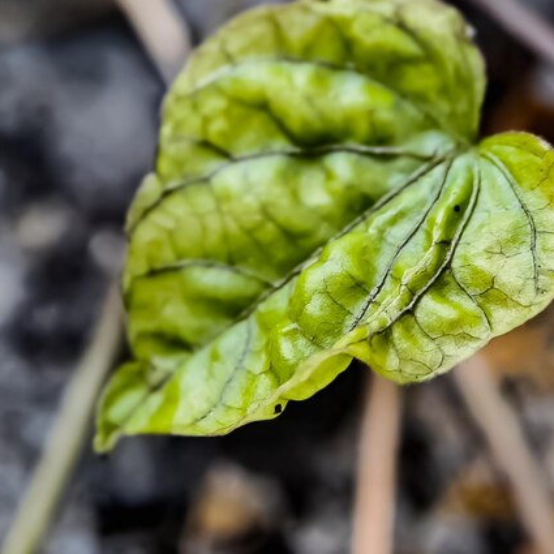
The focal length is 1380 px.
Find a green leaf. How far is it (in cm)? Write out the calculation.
Position in the image: (327, 215)
Opposite edges: (97, 438), (484, 82)
Size in the image = sqrt((484 - 97)^2 + (438 - 82)^2) = 526 px
Real size ≈ 5.3 cm
Distance = focal length * real size / size in the image = 1380 * 5.3 / 526 = 13.9 cm
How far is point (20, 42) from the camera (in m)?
0.20
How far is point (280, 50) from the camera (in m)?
0.14
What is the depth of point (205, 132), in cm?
14.3
